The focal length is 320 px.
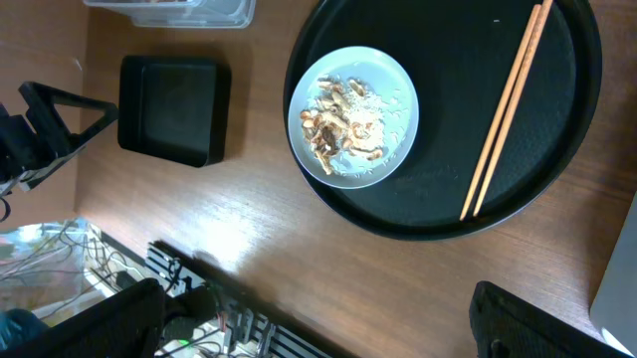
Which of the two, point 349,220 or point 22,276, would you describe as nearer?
point 349,220

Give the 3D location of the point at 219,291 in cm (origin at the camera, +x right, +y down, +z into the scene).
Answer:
(-17.0, 20.1, 56.9)

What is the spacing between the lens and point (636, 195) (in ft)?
1.019

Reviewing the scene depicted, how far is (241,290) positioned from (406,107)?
417 mm

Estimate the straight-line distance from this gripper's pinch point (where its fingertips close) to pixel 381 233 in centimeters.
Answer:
34.3

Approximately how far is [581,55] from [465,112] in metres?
0.117

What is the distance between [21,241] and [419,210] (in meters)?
2.647

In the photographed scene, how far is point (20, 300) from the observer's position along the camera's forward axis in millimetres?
2137

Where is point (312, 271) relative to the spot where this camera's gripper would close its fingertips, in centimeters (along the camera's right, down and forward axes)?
(-0.5, 11.1, 40.7)

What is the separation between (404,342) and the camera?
435 mm

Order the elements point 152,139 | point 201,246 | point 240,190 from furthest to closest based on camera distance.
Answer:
point 152,139 > point 201,246 > point 240,190

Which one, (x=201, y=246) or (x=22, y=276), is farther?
(x=22, y=276)

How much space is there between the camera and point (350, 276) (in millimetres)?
469

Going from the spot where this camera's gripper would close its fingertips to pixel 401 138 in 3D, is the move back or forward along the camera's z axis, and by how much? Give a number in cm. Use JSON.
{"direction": "forward", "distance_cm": 31.9}

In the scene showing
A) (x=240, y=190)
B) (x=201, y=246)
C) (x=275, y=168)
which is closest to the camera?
(x=275, y=168)

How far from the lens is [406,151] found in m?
0.396

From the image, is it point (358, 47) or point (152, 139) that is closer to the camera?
point (358, 47)

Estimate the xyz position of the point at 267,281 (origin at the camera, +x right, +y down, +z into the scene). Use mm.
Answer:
(-82, 176, 546)

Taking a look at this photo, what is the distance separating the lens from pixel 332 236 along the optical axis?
480 mm

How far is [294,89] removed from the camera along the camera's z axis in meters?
0.482

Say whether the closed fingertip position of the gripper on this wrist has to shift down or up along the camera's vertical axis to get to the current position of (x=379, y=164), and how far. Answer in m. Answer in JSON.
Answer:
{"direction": "up", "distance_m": 0.053}

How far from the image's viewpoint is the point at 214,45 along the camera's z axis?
0.570m

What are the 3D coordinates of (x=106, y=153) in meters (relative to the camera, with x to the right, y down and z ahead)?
(-0.495, -0.058, 0.760)

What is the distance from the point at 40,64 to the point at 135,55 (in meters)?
0.233

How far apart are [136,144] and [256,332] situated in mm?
455

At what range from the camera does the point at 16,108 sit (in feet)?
2.290

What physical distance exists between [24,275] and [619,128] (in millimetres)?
2947
